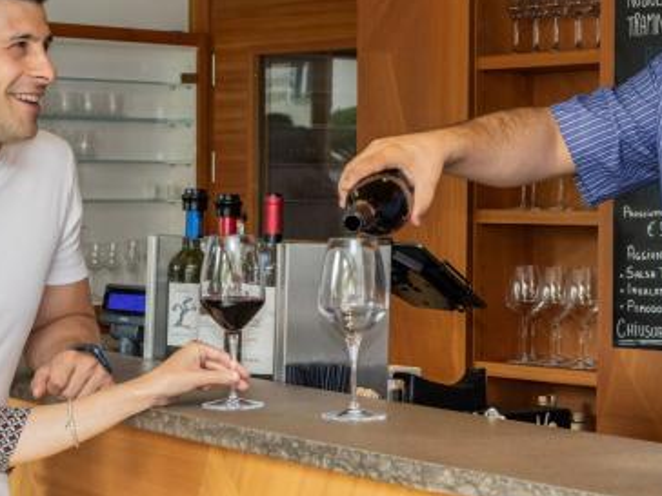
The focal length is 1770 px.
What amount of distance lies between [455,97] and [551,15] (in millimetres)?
384

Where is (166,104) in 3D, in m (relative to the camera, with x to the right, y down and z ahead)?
(-0.73, -0.64, 7.91)

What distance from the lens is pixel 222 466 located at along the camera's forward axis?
2371 mm

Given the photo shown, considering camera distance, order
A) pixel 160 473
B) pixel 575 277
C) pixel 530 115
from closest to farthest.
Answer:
pixel 160 473 → pixel 530 115 → pixel 575 277

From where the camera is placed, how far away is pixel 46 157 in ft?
8.85

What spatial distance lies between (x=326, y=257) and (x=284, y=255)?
38 cm

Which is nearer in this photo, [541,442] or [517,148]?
[541,442]

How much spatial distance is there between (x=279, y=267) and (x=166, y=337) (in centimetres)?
42

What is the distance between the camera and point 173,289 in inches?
116

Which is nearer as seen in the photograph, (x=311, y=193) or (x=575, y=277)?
(x=575, y=277)

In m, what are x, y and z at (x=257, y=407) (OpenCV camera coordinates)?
(-0.10, 0.22, 2.44)

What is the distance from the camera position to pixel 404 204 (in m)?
2.54

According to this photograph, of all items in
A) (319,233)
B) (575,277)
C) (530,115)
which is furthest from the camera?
(319,233)

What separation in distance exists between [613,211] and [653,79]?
2.04 metres

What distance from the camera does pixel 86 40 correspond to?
7.59 m

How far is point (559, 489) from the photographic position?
1.80 m

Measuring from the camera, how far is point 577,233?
5487mm

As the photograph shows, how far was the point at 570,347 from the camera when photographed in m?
5.35

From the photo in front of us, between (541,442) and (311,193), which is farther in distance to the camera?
(311,193)

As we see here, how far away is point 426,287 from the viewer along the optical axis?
2.88m

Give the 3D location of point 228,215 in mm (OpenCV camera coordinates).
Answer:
(-156, -50, 2694)

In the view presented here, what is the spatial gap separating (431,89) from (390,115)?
206mm

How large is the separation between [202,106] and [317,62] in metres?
0.63
